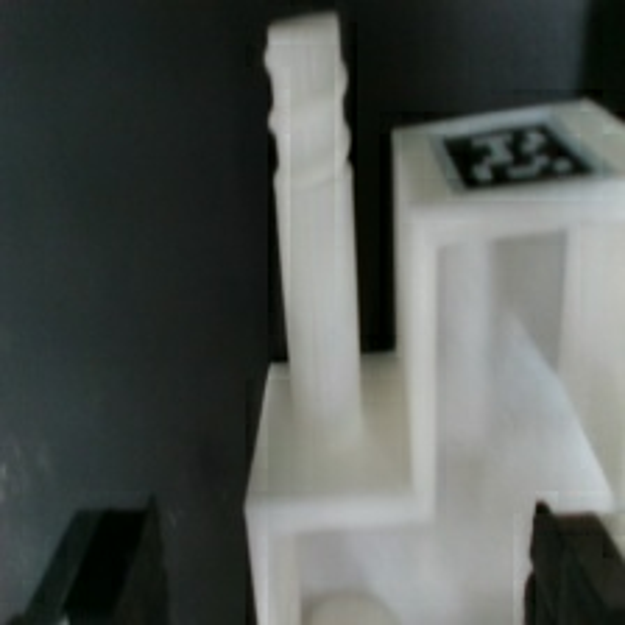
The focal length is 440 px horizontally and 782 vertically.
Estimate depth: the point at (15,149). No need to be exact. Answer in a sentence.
It's about 99mm away.
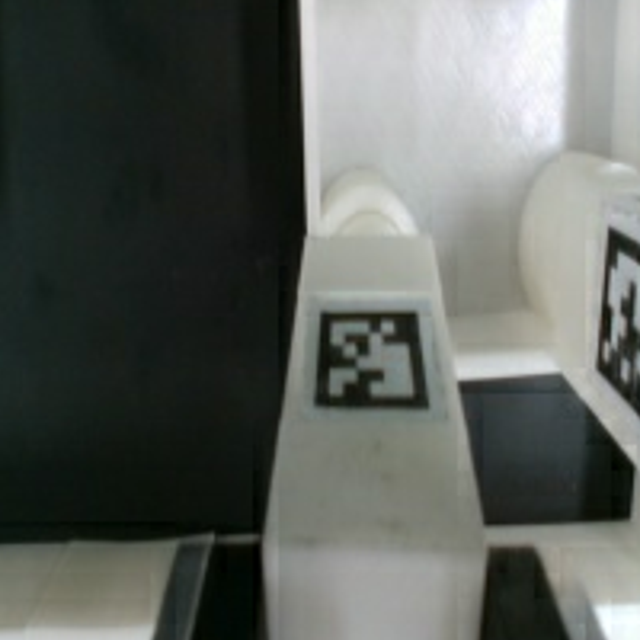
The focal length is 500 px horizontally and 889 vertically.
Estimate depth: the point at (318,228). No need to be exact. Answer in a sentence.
It's about 139mm away.
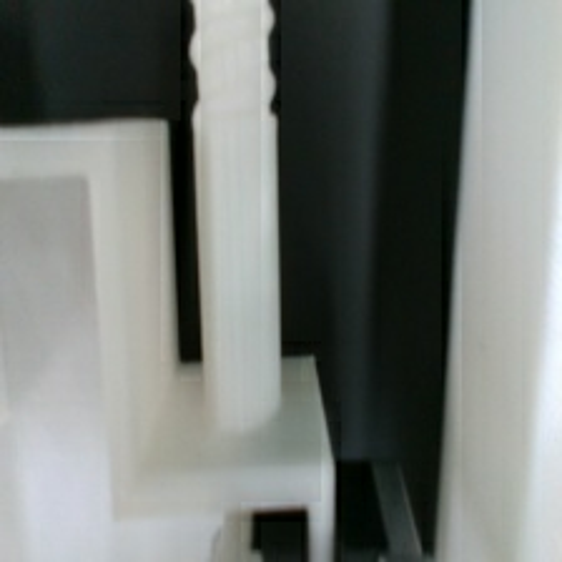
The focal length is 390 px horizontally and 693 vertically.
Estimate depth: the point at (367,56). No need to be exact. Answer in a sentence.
It's about 86mm away.
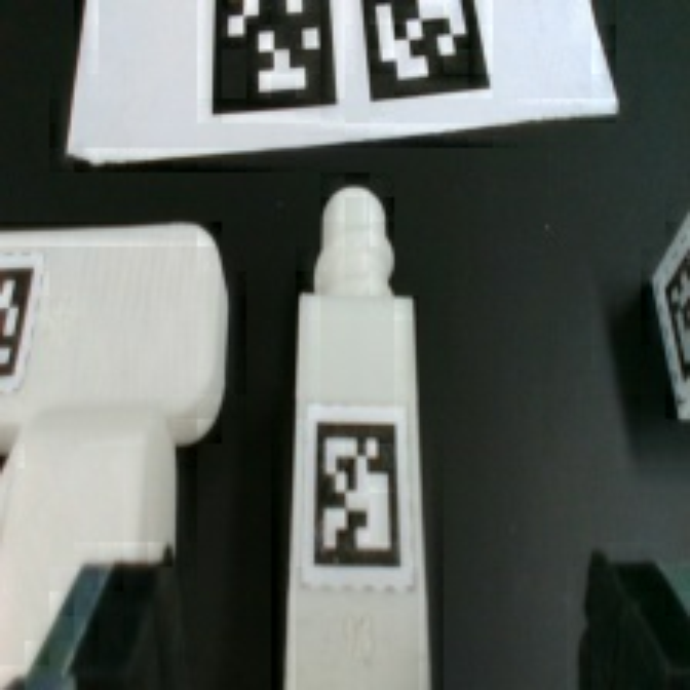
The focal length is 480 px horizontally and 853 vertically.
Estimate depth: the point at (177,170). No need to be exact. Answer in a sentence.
It's about 179mm away.
